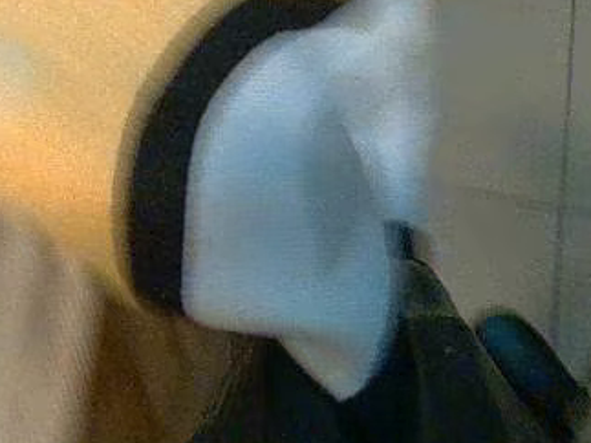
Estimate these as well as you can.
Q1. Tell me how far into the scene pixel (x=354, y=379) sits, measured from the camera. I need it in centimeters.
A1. It's 6.6 centimeters away.

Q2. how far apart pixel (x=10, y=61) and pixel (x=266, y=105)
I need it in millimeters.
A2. About 22 millimeters.

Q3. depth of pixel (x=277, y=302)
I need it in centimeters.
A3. Roughly 6.4 centimeters from the viewpoint.

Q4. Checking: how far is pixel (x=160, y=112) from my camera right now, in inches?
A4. It's 2.4 inches away.

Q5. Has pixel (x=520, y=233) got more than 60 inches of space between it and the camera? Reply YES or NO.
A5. NO

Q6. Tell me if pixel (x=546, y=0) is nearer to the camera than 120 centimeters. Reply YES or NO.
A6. YES

